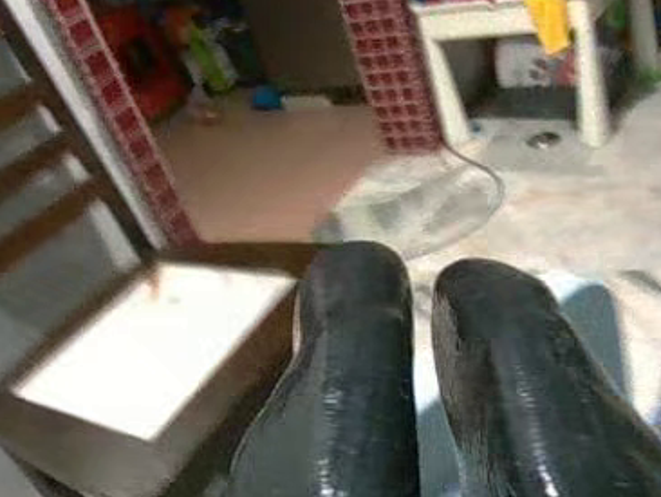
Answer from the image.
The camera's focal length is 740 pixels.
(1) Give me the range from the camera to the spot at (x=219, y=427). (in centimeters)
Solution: Looks like 74.8 cm.
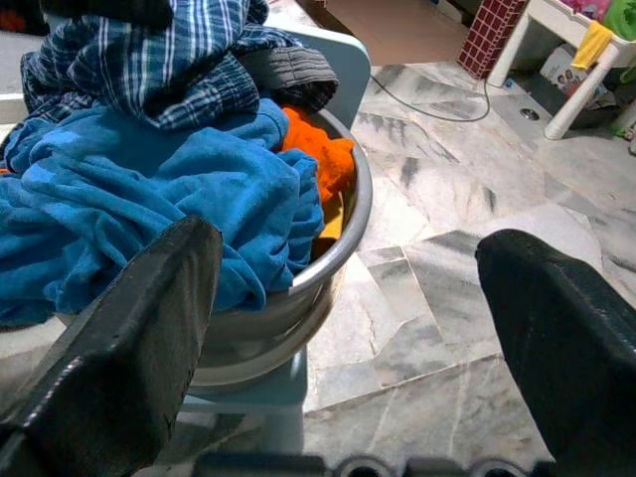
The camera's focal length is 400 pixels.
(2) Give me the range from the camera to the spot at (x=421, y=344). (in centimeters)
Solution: Looks like 95.9 cm.
